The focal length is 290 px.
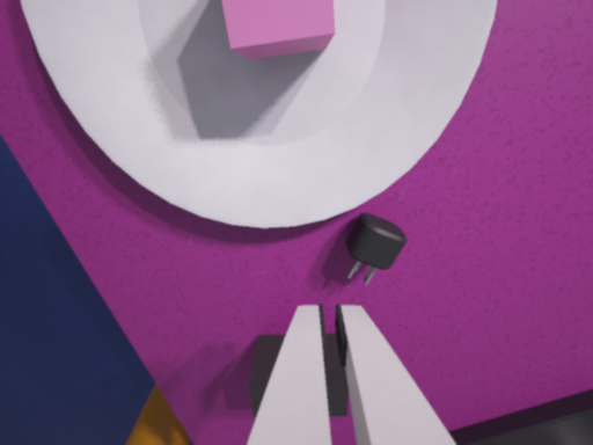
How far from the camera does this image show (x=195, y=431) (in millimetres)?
298

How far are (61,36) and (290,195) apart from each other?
0.141m

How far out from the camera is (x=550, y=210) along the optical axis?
197 mm

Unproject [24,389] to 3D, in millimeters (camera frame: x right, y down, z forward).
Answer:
(-1185, 730, 1273)

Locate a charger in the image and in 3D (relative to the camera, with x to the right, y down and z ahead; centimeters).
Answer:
(374,243), at (4.7, 1.3, 17.7)

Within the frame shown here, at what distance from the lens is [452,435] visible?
288mm

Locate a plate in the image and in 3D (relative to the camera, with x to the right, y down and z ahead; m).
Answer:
[261, 109], at (-0.021, -0.066, 0.170)

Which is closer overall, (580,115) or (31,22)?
(31,22)

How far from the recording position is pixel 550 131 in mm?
176

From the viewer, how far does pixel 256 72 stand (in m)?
0.162

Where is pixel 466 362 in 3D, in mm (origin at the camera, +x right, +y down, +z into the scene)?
(148, 122, 254)

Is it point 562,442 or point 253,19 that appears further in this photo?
point 562,442

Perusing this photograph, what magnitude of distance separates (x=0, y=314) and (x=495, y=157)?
1596mm

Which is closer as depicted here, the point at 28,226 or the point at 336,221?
the point at 336,221

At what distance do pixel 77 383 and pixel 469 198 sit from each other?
1.651 metres

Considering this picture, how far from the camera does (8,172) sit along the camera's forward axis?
87.9cm

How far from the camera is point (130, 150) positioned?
0.549 feet

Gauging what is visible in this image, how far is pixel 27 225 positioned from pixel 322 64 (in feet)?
3.924

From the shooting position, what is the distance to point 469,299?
0.227 metres
